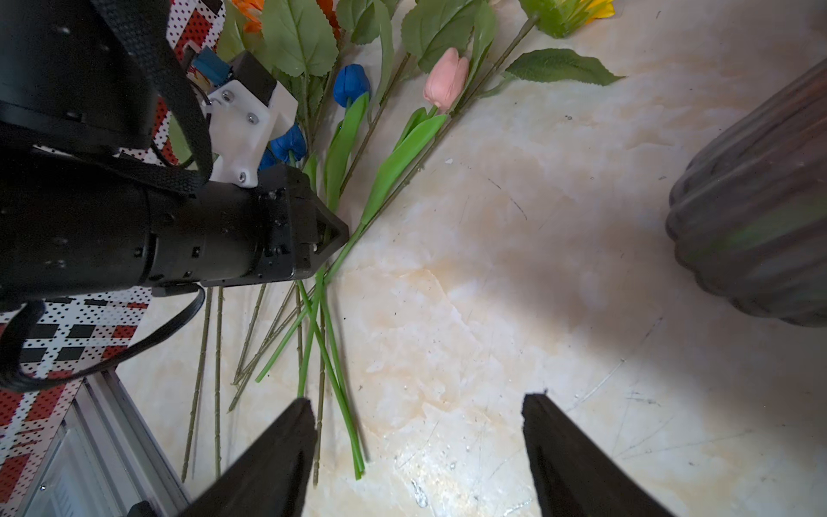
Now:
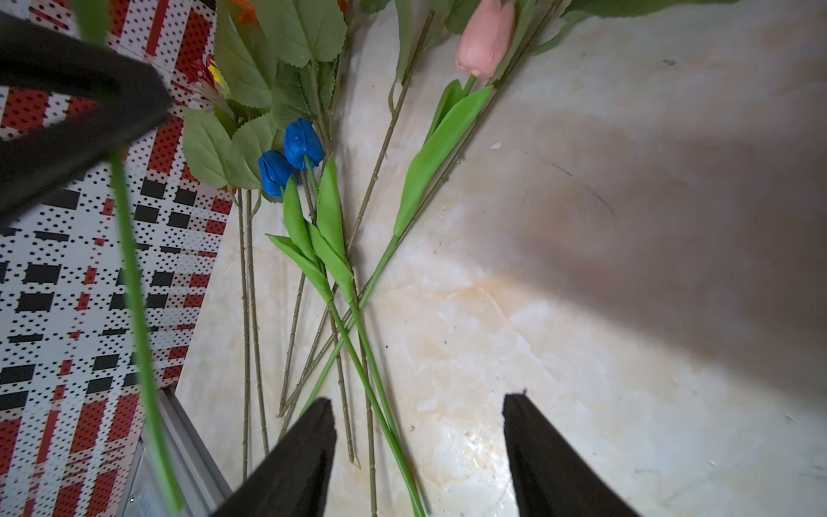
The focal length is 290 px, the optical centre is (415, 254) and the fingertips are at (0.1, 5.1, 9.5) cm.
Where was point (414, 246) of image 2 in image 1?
[377, 235]
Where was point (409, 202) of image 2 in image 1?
[377, 197]
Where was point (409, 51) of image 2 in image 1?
[388, 80]
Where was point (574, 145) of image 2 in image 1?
[504, 167]
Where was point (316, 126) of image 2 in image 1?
[302, 127]
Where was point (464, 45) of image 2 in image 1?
[430, 82]
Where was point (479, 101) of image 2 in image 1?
[436, 124]
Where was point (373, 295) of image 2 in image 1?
[337, 274]
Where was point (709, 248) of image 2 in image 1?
[583, 245]
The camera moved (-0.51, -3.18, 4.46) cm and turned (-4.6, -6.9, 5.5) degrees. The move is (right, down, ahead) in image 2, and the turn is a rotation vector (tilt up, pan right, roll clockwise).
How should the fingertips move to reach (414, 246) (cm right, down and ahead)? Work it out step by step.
Match in image 1: (377, 235)
Lens distortion: small
Without the rotation = (377, 235) rotated by (4.6, 6.9, -5.5) degrees = (409, 214)
Shift in y = 214 - 246 = -32 px
Pixels from centre = 214 - 254 = -40 px
Depth = (focal length × move down - pixels from centre × move ahead) / shift = (290 × (-3.18) - (-40) × 4.46) / (-32) = (-922.2 - (-178.4)) / (-32) = -743.8 / (-32) = 23.2 cm
Right of the camera = (x - centre x) × depth / focal length = (414 - 415) × 23.2 / 290 = -0.1 cm
Down from the camera = (y - centre y) × depth / focal length = (246 - 254) × 23.2 / 290 = -0.6 cm
From the fingertips = (right, down, depth) - fingertips = (-0.1, -0.6, 23.2) - (0.1, 5.1, 9.5) = (-0.2, -5.7, 13.7) cm
If I closed now, would that point be between the fingertips? no
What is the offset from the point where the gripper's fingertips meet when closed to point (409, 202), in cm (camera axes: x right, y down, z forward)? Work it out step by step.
Match in image 1: (377, 197)
Lens distortion: small
Without the rotation = (377, 197) rotated by (4.6, 6.9, -5.5) degrees = (405, 175)
Shift in y = 175 - 202 = -27 px
Pixels from centre = 175 - 254 = -79 px
Depth = (focal length × move down - pixels from centre × move ahead) / shift = (290 × (-3.18) - (-79) × 4.46) / (-27) = (-922.2 - (-352.34)) / (-27) = -569.86 / (-27) = 21.1 cm
Right of the camera ≈ -0.4 cm
Down from the camera ≈ -3.5 cm
From the fingertips = (right, down, depth) - fingertips = (-0.4, -3.5, 21.1) - (0.1, 5.1, 9.5) = (-0.5, -8.6, 11.6) cm
If I closed now, would that point be between the fingertips? no
